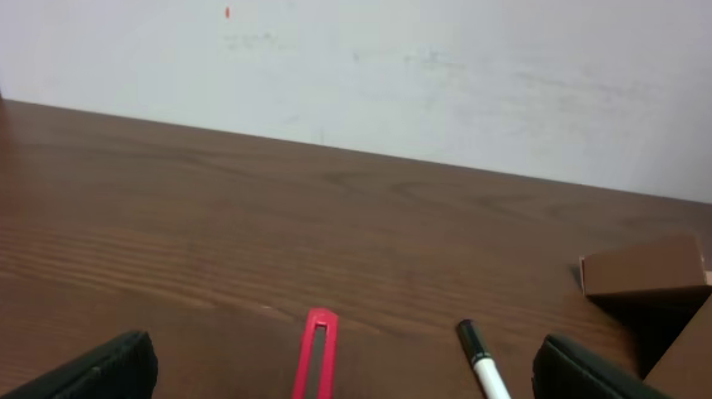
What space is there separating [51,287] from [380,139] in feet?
1.458

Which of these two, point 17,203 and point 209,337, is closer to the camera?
point 209,337

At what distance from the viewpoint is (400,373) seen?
291mm

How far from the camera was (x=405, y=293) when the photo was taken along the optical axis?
367 mm

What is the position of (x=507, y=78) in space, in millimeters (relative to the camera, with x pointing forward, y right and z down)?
(570, 206, -164)

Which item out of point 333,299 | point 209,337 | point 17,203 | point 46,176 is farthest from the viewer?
point 46,176

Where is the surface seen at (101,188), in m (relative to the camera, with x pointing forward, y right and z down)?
(0.446, -0.284, -0.012)

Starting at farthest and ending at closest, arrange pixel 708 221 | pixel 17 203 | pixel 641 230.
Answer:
1. pixel 708 221
2. pixel 641 230
3. pixel 17 203

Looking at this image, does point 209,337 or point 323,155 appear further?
point 323,155

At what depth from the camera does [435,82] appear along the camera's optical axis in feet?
1.893

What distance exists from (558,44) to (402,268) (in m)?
0.376

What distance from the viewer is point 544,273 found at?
42.2 centimetres

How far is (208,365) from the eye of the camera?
0.898ft

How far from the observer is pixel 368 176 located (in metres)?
0.564

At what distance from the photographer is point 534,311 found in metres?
0.369

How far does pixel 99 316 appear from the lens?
295mm

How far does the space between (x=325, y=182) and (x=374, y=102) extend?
15.0 centimetres

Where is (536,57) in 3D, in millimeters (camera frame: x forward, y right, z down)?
(554, 239, -188)

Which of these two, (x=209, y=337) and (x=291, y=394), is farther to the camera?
(x=209, y=337)

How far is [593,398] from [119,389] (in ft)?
0.309

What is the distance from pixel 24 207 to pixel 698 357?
1.886 feet

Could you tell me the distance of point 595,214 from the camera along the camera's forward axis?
1.823 ft

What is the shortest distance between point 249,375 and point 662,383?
288 mm
